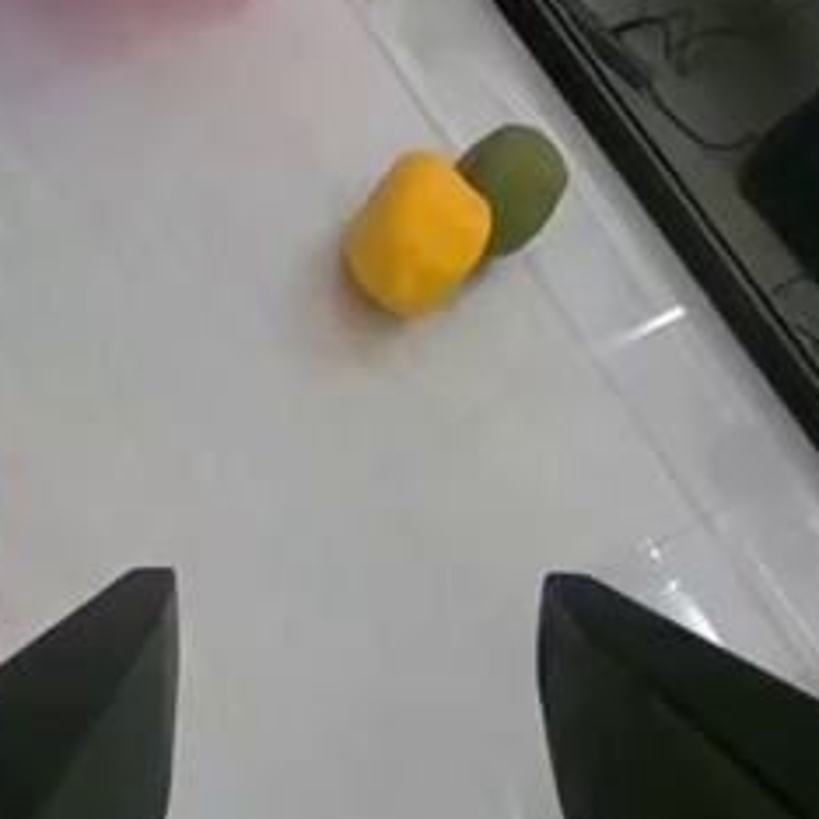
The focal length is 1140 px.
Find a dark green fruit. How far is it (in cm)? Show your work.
Position in the image: (516, 166)
Opposite edges: (500, 128), (534, 234)
Size in the image = √((534 − 500)² + (234 − 128)²) = 111 px
Physical size ≈ 4.6 cm
Depth = focal length × physical size ÷ size in the image = 1140 × 4.6 ÷ 111 = 47.2 cm
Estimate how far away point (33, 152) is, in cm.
38.5
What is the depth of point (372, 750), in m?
0.339
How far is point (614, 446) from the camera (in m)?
0.463
